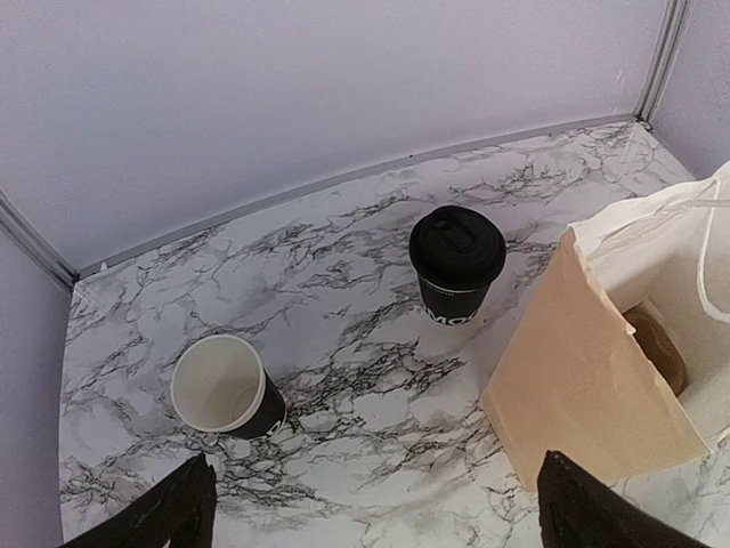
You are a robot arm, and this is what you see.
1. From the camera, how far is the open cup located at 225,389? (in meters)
0.323 meters.
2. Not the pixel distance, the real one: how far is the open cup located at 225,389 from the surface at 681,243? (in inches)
16.6 inches.
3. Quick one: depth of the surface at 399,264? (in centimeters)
47.6 centimeters.
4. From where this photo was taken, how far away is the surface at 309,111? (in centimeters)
49.6 centimeters.
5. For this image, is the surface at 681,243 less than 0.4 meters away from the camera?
Yes.
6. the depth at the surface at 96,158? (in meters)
0.432 meters.
